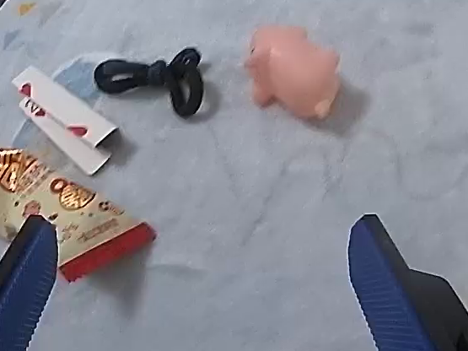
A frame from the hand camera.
Input: Which has fewer pixel columns between it and the image's left edge: the pink pig toy or the wrapper?
Output: the wrapper
Input: From the camera's view, which side of the pink pig toy should you push, right or left, to slide it toward the wrapper?
Output: right
